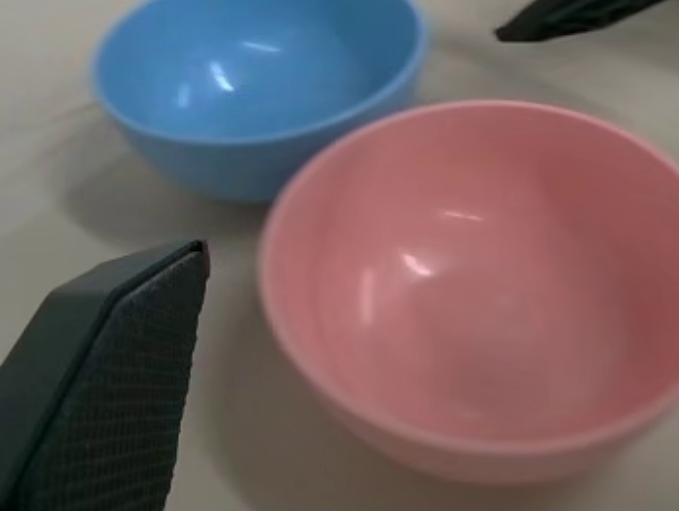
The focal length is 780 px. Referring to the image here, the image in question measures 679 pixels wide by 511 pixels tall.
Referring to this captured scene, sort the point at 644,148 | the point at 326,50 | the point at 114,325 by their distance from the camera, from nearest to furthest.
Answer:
the point at 114,325, the point at 644,148, the point at 326,50

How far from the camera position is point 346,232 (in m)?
0.269

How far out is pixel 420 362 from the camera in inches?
10.02

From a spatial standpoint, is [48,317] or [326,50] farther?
[326,50]

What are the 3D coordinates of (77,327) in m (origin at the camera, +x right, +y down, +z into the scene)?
(-0.024, 0.006, 0.073)

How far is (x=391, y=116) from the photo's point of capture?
269mm

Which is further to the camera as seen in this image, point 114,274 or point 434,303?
point 434,303

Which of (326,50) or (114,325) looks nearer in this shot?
(114,325)

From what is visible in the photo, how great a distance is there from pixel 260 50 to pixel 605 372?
0.714 feet

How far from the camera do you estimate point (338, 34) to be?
35.7cm

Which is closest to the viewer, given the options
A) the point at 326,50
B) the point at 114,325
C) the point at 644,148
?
the point at 114,325

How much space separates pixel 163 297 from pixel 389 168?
0.195m

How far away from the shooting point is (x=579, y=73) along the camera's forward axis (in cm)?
35.1

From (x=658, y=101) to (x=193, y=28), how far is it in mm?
212

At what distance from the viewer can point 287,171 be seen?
0.945 feet

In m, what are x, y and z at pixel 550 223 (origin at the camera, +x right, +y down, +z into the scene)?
(0.076, -0.012, 0.274)

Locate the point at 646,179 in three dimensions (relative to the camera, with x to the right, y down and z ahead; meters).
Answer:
(0.098, -0.024, 0.238)

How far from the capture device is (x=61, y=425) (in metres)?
0.065

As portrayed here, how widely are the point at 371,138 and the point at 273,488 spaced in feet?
0.387

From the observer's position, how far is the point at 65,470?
0.066 meters

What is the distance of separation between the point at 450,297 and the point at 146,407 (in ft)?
0.649

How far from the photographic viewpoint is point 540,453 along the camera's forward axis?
180 mm
